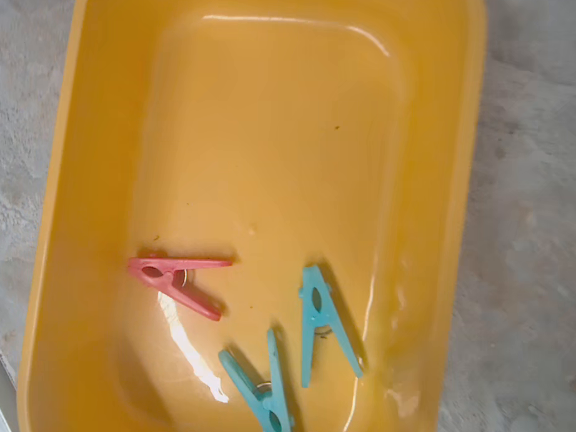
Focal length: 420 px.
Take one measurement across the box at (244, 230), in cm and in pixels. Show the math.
Real size ~ 17.0 cm
Edge pixels: (44, 204), (458, 259)
Size in pixels = sqrt((458 - 44)**2 + (259 - 204)**2) = 418 px
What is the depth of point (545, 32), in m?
0.21
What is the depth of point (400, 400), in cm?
17.9
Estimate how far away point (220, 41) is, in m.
0.24
